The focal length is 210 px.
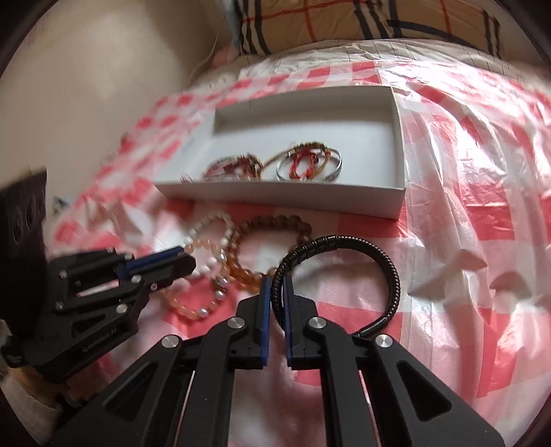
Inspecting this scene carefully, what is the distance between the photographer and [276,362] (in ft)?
0.343

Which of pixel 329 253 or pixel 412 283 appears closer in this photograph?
pixel 412 283

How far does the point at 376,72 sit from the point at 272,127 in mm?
280

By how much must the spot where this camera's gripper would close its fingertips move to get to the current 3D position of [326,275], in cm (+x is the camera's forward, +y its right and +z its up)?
(0.9, 3.2, 0.6)

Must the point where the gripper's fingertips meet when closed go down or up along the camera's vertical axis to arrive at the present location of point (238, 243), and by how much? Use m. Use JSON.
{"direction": "up", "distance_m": 0.025}

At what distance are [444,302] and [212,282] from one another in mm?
169

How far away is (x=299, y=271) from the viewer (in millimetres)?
145

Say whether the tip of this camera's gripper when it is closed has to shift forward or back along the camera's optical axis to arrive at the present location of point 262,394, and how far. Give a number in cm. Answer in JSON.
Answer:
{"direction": "back", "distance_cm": 3.8}

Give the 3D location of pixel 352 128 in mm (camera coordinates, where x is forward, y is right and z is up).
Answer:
(216, 89, 120)

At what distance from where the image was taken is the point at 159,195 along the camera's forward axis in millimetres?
279

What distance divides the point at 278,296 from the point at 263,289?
0.013 meters

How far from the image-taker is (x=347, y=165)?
7.46 inches

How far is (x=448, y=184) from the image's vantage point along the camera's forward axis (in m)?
0.125

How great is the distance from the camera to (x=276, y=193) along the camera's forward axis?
0.174 m

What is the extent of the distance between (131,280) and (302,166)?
0.183 m

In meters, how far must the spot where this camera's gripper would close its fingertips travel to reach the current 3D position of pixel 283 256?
0.034

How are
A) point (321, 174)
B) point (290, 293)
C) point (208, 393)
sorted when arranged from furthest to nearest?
point (321, 174) → point (290, 293) → point (208, 393)

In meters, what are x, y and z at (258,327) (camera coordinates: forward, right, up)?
(0.078, -0.007, -0.039)

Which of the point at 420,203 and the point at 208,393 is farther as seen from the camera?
the point at 420,203

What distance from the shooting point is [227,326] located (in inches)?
2.96

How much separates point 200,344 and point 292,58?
823mm

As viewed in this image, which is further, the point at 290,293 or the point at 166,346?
the point at 290,293

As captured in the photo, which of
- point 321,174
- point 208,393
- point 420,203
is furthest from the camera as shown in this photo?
point 321,174

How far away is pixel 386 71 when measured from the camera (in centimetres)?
30.2

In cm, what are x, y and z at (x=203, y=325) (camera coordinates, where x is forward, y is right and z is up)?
(13.7, -5.3, -6.9)

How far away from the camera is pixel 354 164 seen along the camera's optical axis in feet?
0.617

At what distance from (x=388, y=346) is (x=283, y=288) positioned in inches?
2.46
